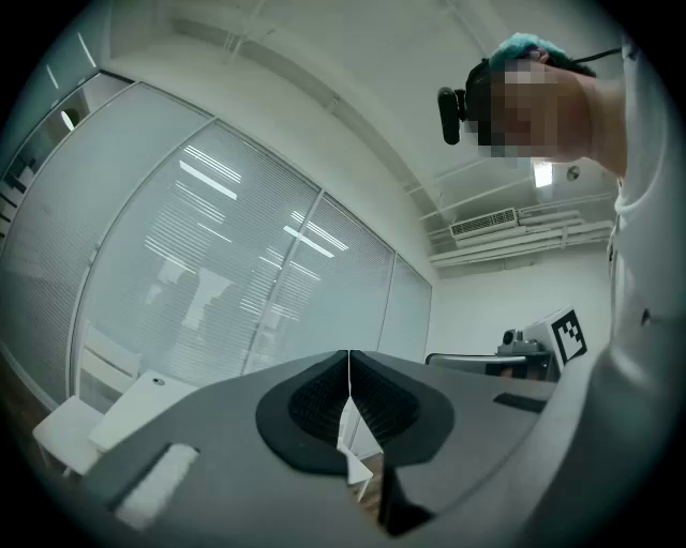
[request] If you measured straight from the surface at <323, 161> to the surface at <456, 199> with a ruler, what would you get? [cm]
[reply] 186.2cm
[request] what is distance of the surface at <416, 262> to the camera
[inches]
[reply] 83.6in
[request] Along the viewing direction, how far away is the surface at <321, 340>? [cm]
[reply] 111.7cm
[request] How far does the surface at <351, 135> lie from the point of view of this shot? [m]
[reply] 1.625m
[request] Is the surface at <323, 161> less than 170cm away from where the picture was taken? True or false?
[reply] true
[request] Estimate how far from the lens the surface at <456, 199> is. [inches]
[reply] 74.8in
